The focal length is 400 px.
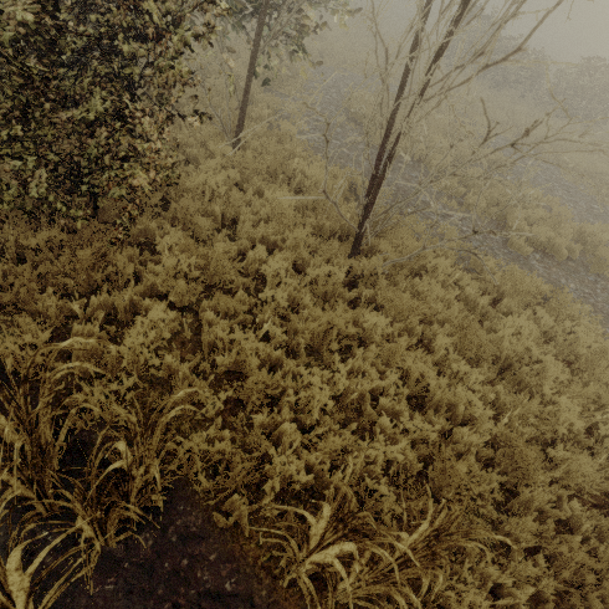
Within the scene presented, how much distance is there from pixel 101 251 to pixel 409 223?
628cm

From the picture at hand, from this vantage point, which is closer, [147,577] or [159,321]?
[147,577]

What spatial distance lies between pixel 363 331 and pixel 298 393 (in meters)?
1.60

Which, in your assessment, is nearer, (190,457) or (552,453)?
(190,457)

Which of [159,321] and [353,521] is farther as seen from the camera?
[159,321]

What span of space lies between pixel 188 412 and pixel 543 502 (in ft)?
12.9

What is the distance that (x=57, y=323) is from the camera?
458 centimetres

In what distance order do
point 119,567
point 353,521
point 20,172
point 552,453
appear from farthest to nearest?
1. point 552,453
2. point 20,172
3. point 119,567
4. point 353,521

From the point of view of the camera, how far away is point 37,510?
2957mm

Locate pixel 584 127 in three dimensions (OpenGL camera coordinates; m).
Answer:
(14.99, 9.53, -20.90)

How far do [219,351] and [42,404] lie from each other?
7.40 feet

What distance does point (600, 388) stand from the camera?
5.90 metres

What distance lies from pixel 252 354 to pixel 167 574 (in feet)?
6.84

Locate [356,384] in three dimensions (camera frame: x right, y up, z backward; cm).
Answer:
(64, -98, -503)

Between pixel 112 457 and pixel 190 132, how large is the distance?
7103 millimetres

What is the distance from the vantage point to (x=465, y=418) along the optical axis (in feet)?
17.0

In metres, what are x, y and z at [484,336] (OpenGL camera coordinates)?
(2.72, -0.46, -6.09)

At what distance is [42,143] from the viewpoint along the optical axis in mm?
4725

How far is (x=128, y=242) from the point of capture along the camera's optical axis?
5953mm

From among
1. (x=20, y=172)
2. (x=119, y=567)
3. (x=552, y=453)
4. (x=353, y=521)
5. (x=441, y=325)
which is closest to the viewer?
(x=353, y=521)

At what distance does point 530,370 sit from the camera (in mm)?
6076

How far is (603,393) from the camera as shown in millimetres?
5828

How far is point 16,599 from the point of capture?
95.0 inches
